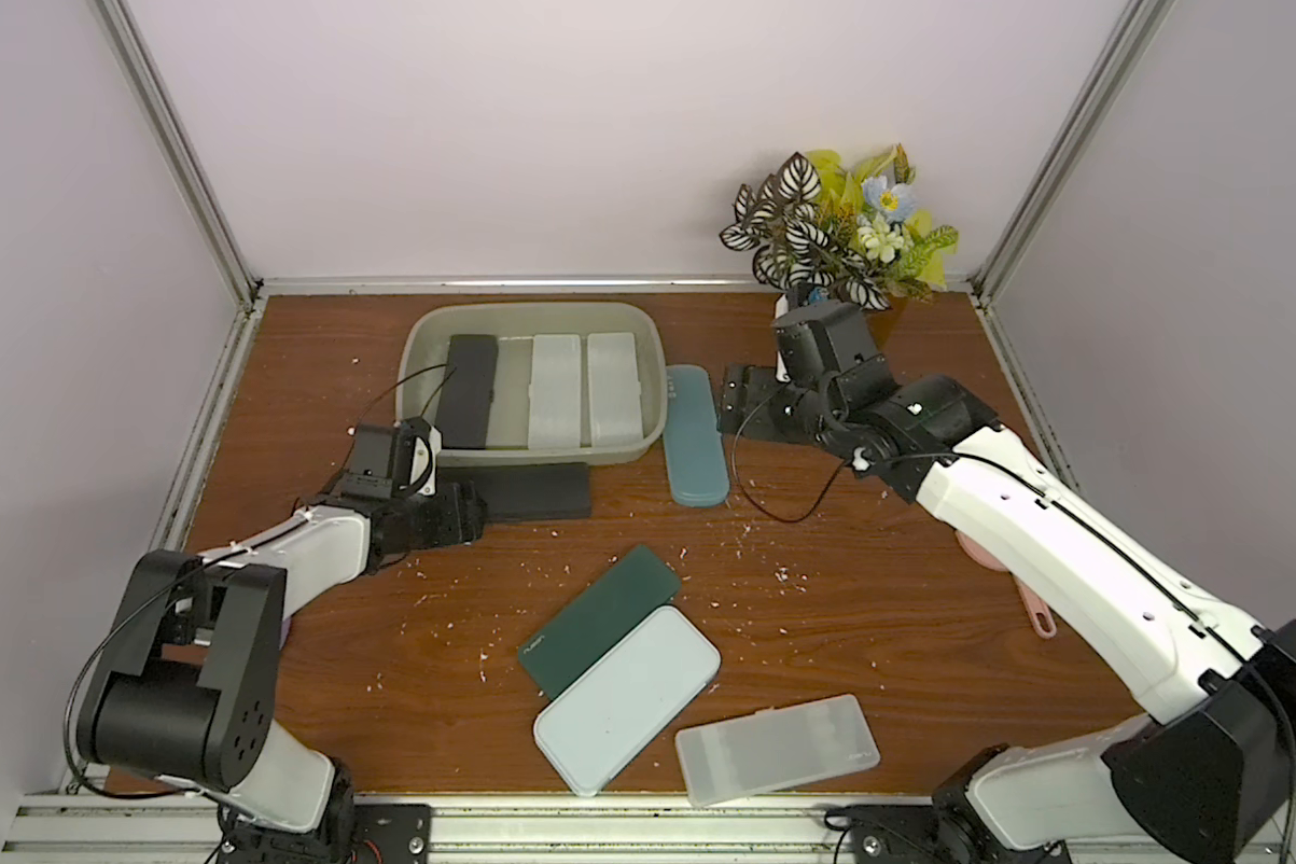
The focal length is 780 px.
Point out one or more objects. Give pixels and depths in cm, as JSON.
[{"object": "teal blue pencil case", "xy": [695, 437], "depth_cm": 104.0}, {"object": "dark green pencil case", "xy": [623, 600], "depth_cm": 89.8}]
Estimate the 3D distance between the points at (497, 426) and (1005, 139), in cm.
79.2
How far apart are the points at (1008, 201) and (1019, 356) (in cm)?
24.1
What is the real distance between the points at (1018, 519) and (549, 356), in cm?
71.2
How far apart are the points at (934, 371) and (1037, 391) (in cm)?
18.4
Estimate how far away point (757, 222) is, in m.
0.974
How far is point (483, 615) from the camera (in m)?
0.902
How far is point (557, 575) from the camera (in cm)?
93.4
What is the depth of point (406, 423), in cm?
88.9
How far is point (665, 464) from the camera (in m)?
1.012
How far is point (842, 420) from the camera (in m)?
0.574
